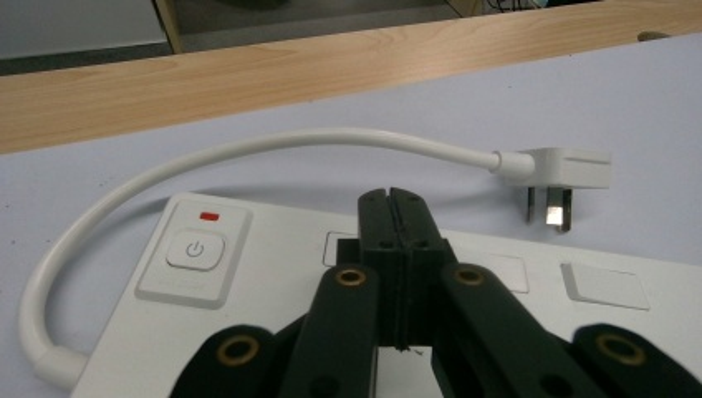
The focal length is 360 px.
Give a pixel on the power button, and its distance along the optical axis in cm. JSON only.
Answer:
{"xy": [194, 249], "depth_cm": 12.3}

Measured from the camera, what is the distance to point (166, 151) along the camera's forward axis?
0.597ft

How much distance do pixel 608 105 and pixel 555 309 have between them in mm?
182

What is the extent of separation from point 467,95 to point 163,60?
0.709 feet

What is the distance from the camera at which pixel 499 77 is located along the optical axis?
24.5cm

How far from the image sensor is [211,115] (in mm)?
233

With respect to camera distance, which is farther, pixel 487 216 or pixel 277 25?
pixel 277 25

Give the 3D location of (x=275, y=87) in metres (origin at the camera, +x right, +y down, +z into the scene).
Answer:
(-0.054, -0.079, 0.254)

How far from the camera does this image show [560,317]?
0.123m

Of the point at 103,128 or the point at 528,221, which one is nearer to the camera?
the point at 528,221

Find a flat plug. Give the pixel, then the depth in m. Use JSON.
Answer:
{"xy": [562, 169], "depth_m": 0.151}

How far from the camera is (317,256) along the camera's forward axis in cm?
12.8

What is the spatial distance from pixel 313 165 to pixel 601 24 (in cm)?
34.8

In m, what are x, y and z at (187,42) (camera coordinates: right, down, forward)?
(-0.611, -0.586, 1.334)

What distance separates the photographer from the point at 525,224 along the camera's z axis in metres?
0.175

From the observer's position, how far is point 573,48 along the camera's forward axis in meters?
0.321

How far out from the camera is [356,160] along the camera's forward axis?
0.628 feet

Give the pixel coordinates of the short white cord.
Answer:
(245, 150)

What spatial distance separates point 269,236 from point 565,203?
133mm
